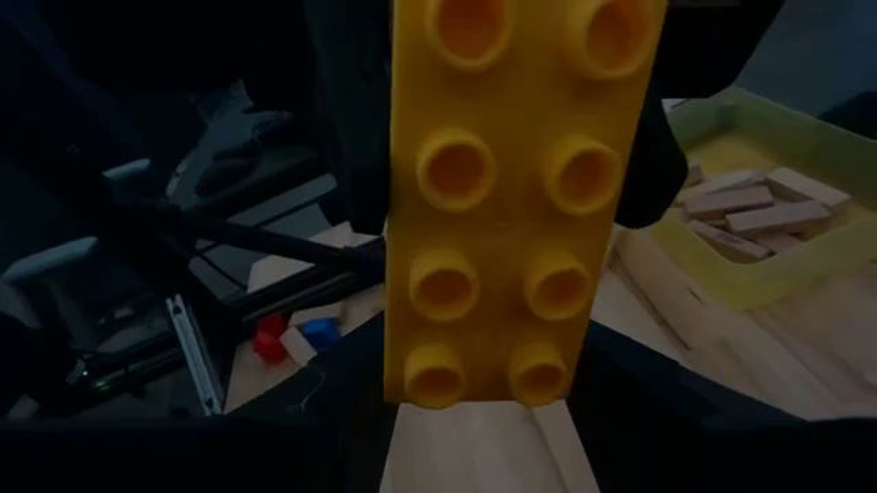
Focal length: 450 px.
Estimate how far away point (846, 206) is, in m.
0.414
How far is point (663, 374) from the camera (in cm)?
7.2
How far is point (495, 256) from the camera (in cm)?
6.8
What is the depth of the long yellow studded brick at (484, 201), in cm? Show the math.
Actual span ≈ 3.3 cm
Opposite edges: (390, 199), (616, 206)
Span in the image = √((616 - 390)² + (206 - 199)²) = 226 px
Depth = focal length × actual span / span in the image = 450 × 3.3 / 226 = 6.6 cm
